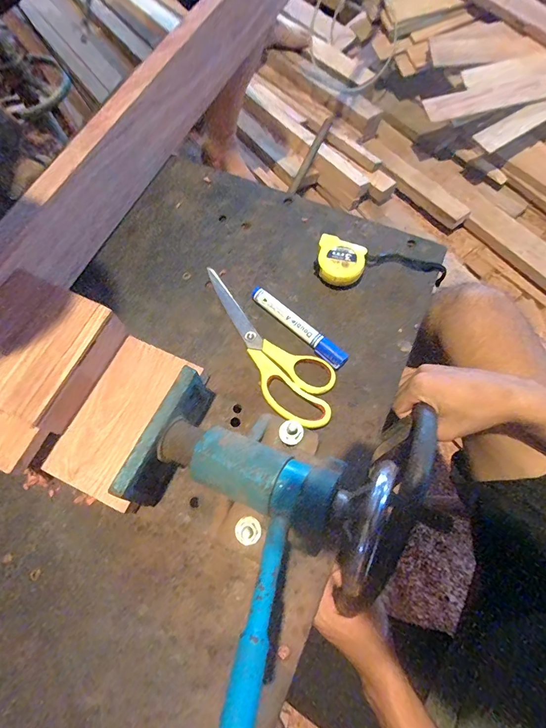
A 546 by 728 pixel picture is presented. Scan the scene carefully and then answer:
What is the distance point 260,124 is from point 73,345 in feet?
3.90

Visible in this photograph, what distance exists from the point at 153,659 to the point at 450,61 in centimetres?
156.6

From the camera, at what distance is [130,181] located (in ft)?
1.61

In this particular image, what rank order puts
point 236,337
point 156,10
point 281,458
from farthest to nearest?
1. point 156,10
2. point 236,337
3. point 281,458

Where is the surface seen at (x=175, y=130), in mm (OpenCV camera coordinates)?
(-146, -348, 560)

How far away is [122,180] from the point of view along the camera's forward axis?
481mm

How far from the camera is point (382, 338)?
17.48 inches

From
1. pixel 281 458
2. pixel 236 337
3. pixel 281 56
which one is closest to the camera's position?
pixel 281 458

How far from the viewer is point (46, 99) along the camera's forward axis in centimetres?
104.2

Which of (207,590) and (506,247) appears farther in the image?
(506,247)

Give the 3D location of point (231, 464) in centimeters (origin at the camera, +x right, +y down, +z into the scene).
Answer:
(-3.3, 7.9, 29.5)

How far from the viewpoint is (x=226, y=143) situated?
1.04m

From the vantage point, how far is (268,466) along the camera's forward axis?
291mm

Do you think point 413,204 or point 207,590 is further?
point 413,204

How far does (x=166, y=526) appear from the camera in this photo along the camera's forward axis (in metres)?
0.37

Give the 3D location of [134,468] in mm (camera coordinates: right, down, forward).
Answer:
(-115, 87, 311)

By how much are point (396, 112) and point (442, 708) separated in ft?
4.97

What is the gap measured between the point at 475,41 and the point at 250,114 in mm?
703

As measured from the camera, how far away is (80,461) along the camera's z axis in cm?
36.6

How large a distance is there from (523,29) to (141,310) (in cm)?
148.1

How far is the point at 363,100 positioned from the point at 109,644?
149.7 cm

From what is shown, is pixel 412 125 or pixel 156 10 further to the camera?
pixel 156 10

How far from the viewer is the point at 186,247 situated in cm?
48.9
